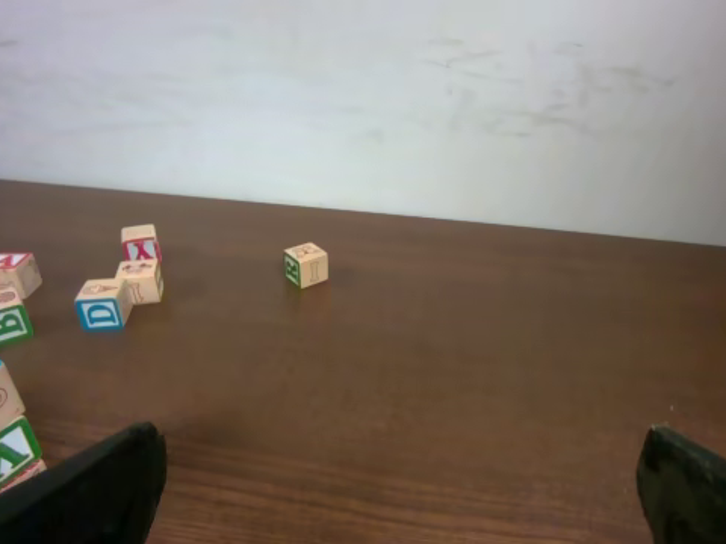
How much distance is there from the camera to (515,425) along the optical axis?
32.2 cm

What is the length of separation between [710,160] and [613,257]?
6.32 inches

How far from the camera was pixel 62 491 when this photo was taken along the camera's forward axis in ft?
0.23

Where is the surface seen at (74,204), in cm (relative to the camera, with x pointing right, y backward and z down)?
(-35.4, -62.9, -8.3)

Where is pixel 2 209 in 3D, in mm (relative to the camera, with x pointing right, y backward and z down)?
(-429, -613, -75)

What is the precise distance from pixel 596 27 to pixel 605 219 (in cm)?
22.4

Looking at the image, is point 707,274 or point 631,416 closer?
point 631,416

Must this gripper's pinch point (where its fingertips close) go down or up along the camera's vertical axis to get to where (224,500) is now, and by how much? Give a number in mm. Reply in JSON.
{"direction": "down", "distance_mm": 90}

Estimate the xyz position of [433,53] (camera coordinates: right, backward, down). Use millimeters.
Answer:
(78, -535, -241)

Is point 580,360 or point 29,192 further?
point 29,192

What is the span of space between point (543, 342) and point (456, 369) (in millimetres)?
89

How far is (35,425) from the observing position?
0.32 metres

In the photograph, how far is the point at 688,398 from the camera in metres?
0.35

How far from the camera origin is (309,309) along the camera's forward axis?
0.44 metres

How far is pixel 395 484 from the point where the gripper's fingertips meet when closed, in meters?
0.21

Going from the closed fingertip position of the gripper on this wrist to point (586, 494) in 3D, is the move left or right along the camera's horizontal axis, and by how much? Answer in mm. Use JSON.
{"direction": "right", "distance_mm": 123}

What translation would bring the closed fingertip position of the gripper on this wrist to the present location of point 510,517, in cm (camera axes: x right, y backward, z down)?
(7.4, -16.9, 10.1)

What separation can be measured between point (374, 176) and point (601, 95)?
0.28 meters

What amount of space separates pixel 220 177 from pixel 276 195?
0.249 feet

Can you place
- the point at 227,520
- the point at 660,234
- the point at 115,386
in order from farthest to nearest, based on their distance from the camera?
the point at 660,234 > the point at 115,386 > the point at 227,520

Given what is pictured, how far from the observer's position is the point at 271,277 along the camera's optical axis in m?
0.49

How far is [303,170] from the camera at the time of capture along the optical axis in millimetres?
630

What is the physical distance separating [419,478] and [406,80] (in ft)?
1.42

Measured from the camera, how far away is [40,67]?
0.62 m

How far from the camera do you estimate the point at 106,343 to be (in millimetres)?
392

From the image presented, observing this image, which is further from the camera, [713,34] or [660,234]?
[660,234]

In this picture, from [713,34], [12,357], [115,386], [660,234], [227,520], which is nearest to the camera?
[227,520]
